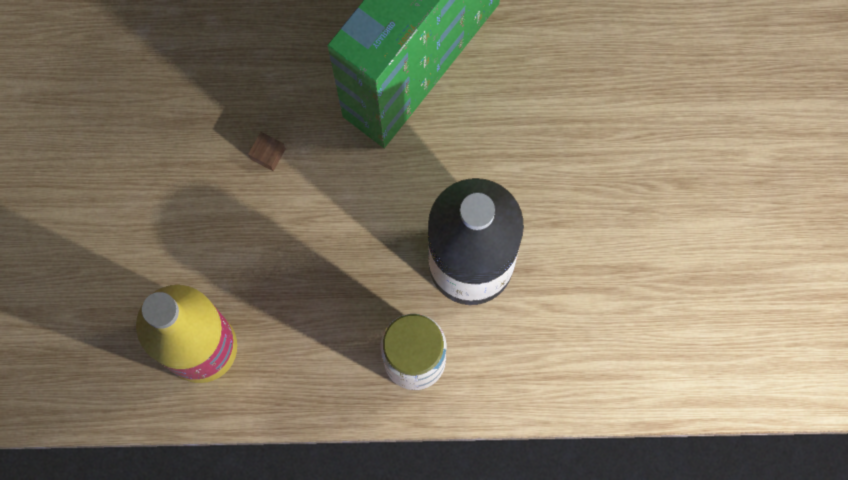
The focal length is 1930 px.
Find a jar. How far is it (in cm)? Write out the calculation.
Position in the image: (414, 351)
Edge pixels: (381, 352), (445, 352)
Size in the image = 445 − 381 = 64 px
Real size ≈ 6.1 cm
Depth = focal length × real size / size in the image = 1930 × 6.1 / 64 = 184.0 cm
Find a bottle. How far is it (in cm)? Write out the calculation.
Position in the image: (186, 333)
Edge pixels: (159, 362), (214, 307)
Size in the image = √((214 − 159)² + (362 − 307)²) = 78 px
Real size ≈ 7.2 cm
Depth = focal length × real size / size in the image = 1930 × 7.2 / 78 = 178.2 cm
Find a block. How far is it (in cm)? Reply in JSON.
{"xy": [267, 151], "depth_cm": 199.1}
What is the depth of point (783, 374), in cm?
197.8
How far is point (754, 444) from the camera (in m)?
2.59
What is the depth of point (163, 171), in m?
2.02
